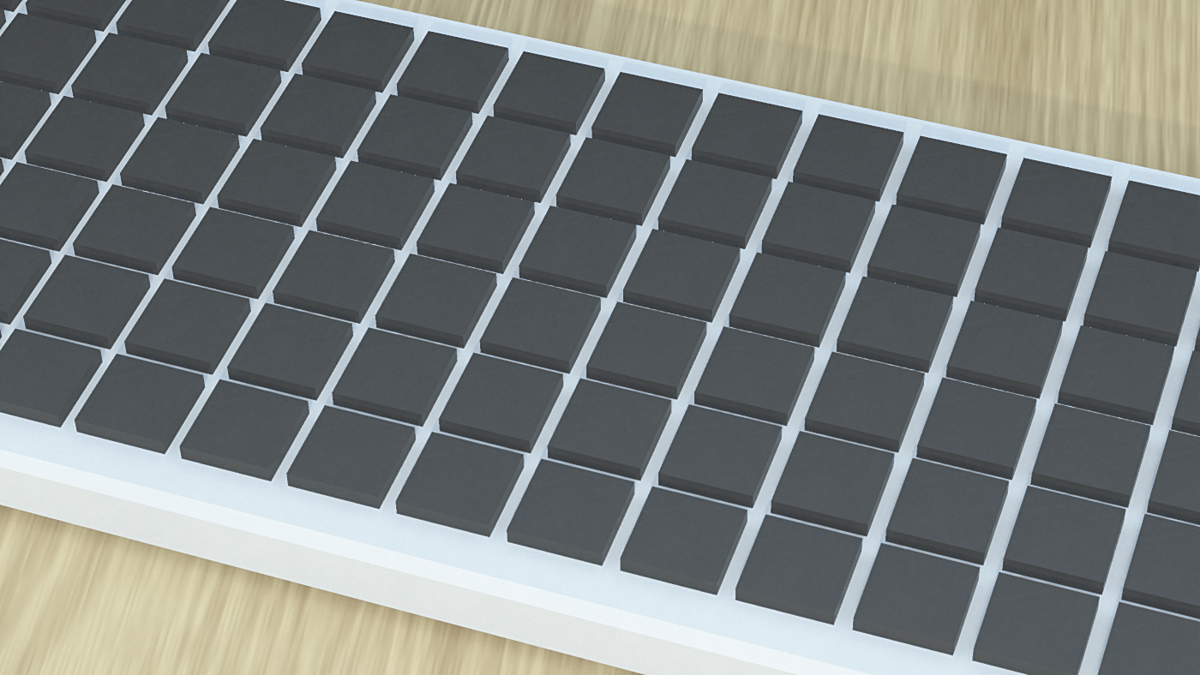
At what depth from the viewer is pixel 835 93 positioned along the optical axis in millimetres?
576

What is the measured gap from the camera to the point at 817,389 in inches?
19.62

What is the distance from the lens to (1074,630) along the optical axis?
462mm

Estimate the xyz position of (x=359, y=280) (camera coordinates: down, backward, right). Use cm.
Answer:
(-1.0, -51.8, -4.1)

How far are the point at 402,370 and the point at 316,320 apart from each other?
1.9 centimetres

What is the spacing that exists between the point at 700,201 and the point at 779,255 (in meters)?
0.018

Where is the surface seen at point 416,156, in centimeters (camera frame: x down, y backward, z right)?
(-3.2, -54.0, -3.3)

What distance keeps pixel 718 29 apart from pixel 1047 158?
80 millimetres

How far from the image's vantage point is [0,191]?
536 mm

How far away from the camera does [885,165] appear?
1.760 feet

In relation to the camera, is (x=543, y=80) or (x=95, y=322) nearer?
(x=95, y=322)

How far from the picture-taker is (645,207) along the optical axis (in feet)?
1.739

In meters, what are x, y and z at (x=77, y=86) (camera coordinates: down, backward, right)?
(-0.046, -0.556, -0.096)

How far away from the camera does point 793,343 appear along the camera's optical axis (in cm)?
50.6

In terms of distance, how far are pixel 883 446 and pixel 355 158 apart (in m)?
0.116

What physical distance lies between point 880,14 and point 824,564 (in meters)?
0.157

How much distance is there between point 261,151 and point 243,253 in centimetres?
2.6

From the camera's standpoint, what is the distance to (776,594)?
468 mm

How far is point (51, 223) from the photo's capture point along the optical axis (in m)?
0.530

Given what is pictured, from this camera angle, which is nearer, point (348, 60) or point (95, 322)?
point (95, 322)
